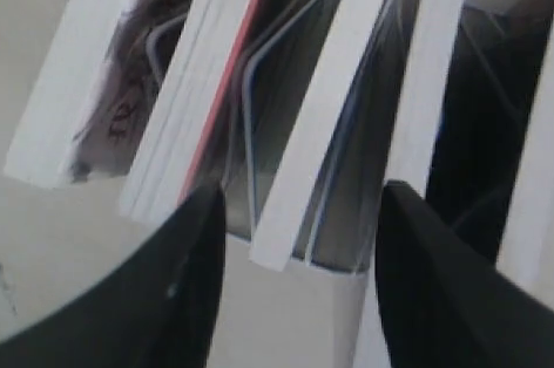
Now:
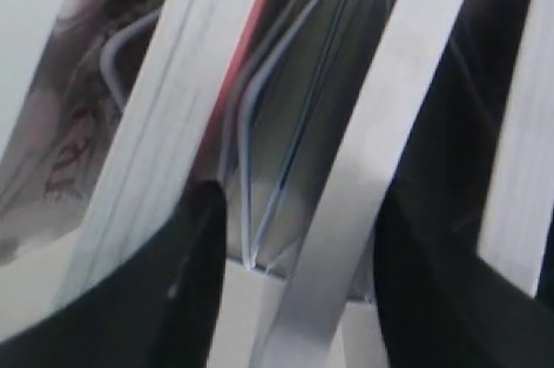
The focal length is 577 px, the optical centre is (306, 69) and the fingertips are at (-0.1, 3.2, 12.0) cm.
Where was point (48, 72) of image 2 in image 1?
[116, 46]
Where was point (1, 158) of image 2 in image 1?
[86, 103]
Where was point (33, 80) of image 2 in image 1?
[107, 50]
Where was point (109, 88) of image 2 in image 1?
[151, 67]
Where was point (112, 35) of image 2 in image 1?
[154, 28]
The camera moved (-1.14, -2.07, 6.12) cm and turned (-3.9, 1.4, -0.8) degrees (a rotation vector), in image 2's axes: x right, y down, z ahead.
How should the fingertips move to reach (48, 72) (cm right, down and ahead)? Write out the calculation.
Same point in image 1: (116, 46)
Lens distortion: small
Corrected for the turn = (116, 46) rotated by (3.9, -1.4, 0.8) degrees = (100, 3)
Disparity in y = 3 − 72 = -69 px
Pixels from centre = 3 − 69 = -66 px
Depth = (focal length × move down − pixels from centre × move ahead) ÷ disparity = (577 × (-2.07) − (-66) × 6.12) ÷ (-69) = (-1194.39 − (-403.92)) ÷ (-69) = -790.47 ÷ (-69) = 11.5 cm
Right of the camera = (x − centre x) × depth ÷ focal length = (48 − 306) × 11.5 ÷ 577 = -5.1 cm
Down from the camera = (y − centre y) × depth ÷ focal length = (72 − 69) × 11.5 ÷ 577 = 0.1 cm
From the fingertips = (right, down, depth) − fingertips = (-5.1, 0.1, 11.5) − (-0.1, 3.2, 12.0) = (-5.0, -3.1, -0.5) cm
Would closing now pinch that exact spot? no
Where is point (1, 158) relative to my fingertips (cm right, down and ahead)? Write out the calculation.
Same point in image 1: (86, 103)
Lens distortion: small
Corrected for the turn = (86, 103) rotated by (3.9, -1.4, 0.8) degrees = (70, 61)
Disparity in y = 61 − 158 = -97 px
Pixels from centre = 61 − 69 = -8 px
Depth = (focal length × move down − pixels from centre × move ahead) ÷ disparity = (577 × (-2.07) − (-8) × 6.12) ÷ (-97) = (-1194.39 − (-48.96)) ÷ (-97) = -1145.43 ÷ (-97) = 11.8 cm
Right of the camera = (x − centre x) × depth ÷ focal length = (1 − 306) × 11.8 ÷ 577 = -6.2 cm
Down from the camera = (y − centre y) × depth ÷ focal length = (158 − 69) × 11.8 ÷ 577 = 1.8 cm
From the fingertips = (right, down, depth) − fingertips = (-6.2, 1.8, 11.8) − (-0.1, 3.2, 12.0) = (-6.1, -1.4, -0.2) cm
Would closing now pinch that exact spot? no
